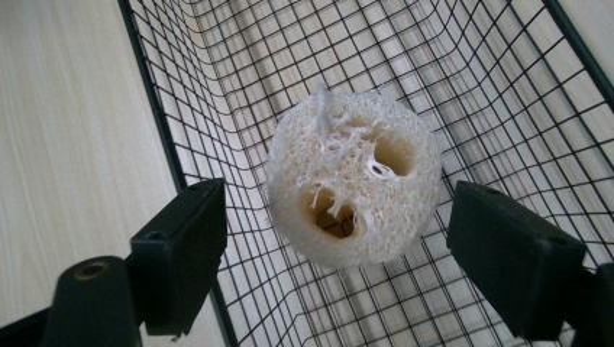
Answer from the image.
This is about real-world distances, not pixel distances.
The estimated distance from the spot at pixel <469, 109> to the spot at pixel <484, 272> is twelve centimetres.
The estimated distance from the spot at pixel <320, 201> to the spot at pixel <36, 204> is twenty-three centimetres.
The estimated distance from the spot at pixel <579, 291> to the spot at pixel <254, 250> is sixteen centimetres.
